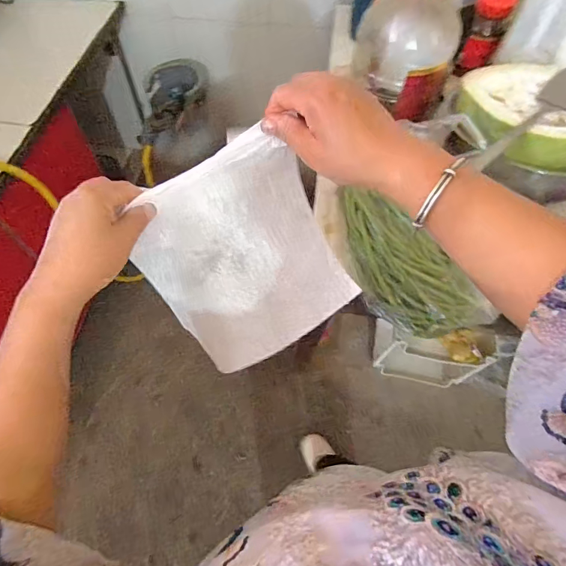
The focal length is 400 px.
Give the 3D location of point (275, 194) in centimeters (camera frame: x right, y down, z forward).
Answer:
(-0.9, -8.8, 39.4)

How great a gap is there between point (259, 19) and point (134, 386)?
127.0cm

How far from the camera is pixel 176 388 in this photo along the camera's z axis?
1403 mm

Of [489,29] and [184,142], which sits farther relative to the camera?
[184,142]

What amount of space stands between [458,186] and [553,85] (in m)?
0.591

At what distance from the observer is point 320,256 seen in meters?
0.429

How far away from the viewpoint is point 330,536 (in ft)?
0.870

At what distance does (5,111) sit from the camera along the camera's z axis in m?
1.245

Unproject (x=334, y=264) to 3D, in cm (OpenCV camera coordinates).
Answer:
(5.2, -2.0, 43.3)

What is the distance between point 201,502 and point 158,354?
493 mm

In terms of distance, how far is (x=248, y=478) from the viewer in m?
1.331

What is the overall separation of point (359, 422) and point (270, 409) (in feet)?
0.985

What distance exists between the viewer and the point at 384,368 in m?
1.505

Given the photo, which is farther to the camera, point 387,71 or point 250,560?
point 387,71

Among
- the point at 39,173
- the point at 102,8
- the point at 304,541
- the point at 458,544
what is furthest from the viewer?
the point at 102,8

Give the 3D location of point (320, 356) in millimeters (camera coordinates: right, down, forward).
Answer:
(126, 259, 1465)

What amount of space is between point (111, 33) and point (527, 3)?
4.038 feet

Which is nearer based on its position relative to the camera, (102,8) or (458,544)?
(458,544)

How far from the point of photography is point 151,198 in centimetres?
34.6

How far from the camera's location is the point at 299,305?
0.419 m

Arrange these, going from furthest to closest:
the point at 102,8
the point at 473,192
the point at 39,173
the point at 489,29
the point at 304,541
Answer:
the point at 102,8 > the point at 39,173 > the point at 489,29 > the point at 473,192 > the point at 304,541

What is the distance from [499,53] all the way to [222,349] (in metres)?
0.905

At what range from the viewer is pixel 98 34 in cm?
127.5
